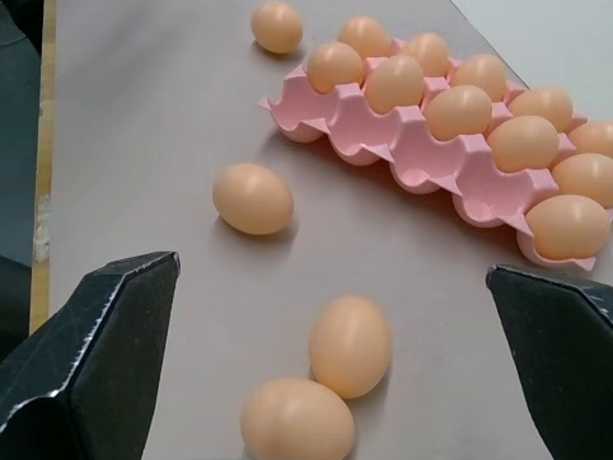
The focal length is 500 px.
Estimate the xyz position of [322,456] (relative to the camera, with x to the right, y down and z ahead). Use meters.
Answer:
(0.006, 0.090, 0.197)

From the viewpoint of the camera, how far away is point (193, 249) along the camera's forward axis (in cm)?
28.8

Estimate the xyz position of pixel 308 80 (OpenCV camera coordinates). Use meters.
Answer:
(0.001, -0.106, 0.357)

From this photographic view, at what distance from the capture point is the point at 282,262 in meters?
0.287

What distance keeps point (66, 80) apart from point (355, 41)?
221 mm

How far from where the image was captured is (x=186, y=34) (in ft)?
1.426

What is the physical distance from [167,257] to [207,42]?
378 millimetres

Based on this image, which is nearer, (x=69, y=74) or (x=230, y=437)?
(x=230, y=437)

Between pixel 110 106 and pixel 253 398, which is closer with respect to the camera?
pixel 253 398

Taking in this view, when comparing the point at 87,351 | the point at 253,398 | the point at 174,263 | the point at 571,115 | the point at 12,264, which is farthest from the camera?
the point at 12,264

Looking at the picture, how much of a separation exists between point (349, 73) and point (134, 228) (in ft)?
0.586

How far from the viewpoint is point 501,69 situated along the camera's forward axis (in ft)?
1.184

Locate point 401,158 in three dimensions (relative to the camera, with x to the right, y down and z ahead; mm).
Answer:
(60, -46, 323)

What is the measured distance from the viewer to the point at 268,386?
0.704ft

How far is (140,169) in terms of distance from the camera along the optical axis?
0.326m

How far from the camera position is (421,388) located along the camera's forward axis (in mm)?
245

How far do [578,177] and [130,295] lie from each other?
0.986 ft

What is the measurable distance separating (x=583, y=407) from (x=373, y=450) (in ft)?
0.550

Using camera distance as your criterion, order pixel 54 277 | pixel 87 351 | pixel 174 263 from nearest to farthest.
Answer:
pixel 87 351 → pixel 174 263 → pixel 54 277

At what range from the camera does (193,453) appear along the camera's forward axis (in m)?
0.216

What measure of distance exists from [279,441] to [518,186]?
0.212 metres

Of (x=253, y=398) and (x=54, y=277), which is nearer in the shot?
(x=253, y=398)

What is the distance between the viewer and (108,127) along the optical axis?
35.0cm
